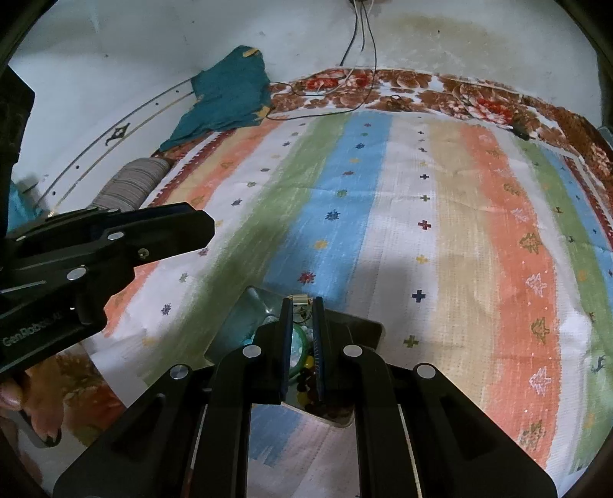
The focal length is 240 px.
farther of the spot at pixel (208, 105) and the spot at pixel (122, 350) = spot at pixel (208, 105)
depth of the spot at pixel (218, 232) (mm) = 393
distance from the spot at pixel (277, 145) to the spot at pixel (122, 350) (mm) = 573
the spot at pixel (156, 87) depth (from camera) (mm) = 773
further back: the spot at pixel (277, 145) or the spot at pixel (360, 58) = spot at pixel (360, 58)
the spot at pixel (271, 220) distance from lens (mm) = 391
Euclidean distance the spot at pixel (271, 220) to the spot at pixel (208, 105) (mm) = 733
